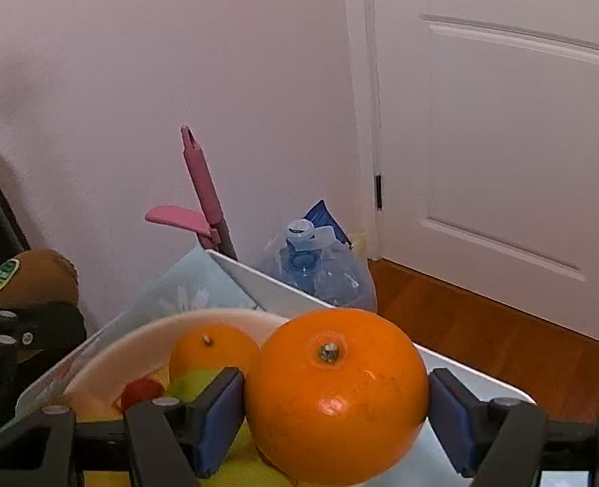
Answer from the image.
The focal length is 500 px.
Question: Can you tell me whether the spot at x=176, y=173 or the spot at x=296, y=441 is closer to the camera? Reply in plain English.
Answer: That would be the spot at x=296, y=441.

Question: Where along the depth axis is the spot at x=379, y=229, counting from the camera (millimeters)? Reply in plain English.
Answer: The camera is 1525 millimeters from the spot at x=379, y=229.

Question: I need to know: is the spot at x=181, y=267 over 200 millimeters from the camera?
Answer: yes

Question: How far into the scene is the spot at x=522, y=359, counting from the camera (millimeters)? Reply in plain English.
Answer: It's roughly 1212 millimeters from the lens.

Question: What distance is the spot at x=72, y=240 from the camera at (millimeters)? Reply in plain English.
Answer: The spot at x=72, y=240 sits about 800 millimeters away.

